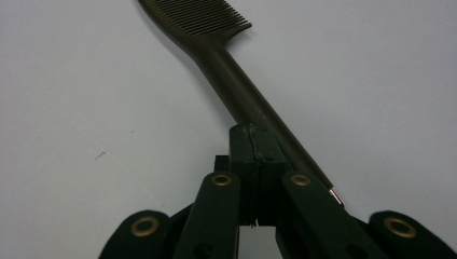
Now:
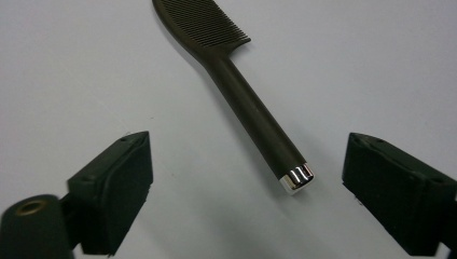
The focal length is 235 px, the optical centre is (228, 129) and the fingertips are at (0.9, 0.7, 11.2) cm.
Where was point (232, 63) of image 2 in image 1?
[229, 54]
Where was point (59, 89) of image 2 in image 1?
[12, 102]
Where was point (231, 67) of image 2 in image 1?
[227, 59]
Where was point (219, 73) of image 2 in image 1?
[212, 68]
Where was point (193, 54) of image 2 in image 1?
[180, 45]
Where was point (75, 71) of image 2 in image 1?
[33, 78]
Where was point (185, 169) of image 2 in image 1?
[179, 197]
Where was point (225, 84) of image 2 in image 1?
[223, 82]
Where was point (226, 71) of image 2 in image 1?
[221, 65]
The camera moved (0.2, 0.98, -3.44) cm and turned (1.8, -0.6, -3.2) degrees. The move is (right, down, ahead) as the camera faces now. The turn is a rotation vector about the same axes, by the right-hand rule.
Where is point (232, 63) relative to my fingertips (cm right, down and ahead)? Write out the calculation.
Same point in image 1: (229, 54)
Lens distortion: small
Without the rotation = (229, 54) rotated by (-1.8, 0.6, 3.2) degrees = (235, 62)
Disparity in x = 235 - 232 = 3 px, too small to triangulate
Depth ≈ 16.8 cm
Right of the camera = (x - centre x) * depth / focal length = (232 - 228) * 16.8 / 235 = 0.3 cm
Down from the camera = (y - centre y) * depth / focal length = (63 - 129) * 16.8 / 235 = -4.7 cm
From the fingertips = (right, down, depth) - fingertips = (0.3, -4.7, 16.8) - (0.9, 0.7, 11.2) = (-0.6, -5.4, 5.6) cm
Between the fingers? no
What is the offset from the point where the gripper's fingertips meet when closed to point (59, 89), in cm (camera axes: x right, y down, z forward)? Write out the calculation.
Same point in image 1: (12, 102)
Lens distortion: small
Without the rotation = (12, 102) rotated by (-1.8, 0.6, 3.2) degrees = (19, 98)
Disparity in x = 19 - 59 = -40 px
Pixels from centre = 19 - 228 = -209 px
Depth = (focal length * move right - pixels from centre * move ahead) / disparity = (235 * 0.2 - (-209) * (-3.44)) / (-40) = (47 - 718.96) / (-40) = -671.96 / (-40) = 16.8 cm
Right of the camera = (x - centre x) * depth / focal length = (59 - 228) * 16.8 / 235 = -12.1 cm
Down from the camera = (y - centre y) * depth / focal length = (89 - 129) * 16.8 / 235 = -2.9 cm
From the fingertips = (right, down, depth) - fingertips = (-12.1, -2.9, 16.8) - (0.9, 0.7, 11.2) = (-13.0, -3.6, 5.6) cm
Between the fingers? no
